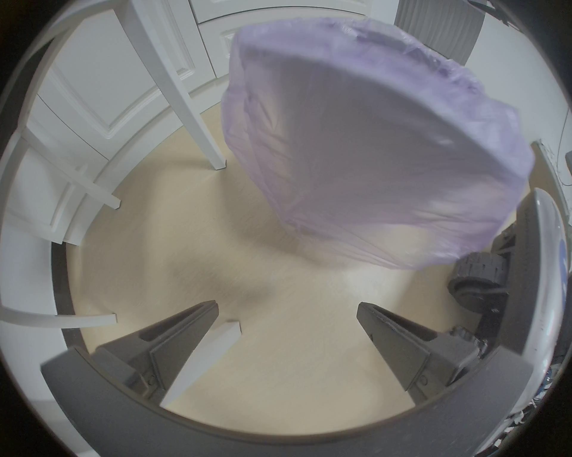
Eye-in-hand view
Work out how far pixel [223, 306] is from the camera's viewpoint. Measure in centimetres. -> About 23.9 centimetres from the camera.
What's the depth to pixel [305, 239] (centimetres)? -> I'd say 26.3 centimetres.
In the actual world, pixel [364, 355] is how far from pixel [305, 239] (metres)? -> Straight line: 0.234 metres.
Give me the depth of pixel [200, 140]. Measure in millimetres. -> About 230 millimetres.
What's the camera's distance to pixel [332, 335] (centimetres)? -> Close to 21.6 centimetres.
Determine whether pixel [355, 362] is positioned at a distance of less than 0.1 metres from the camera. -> no
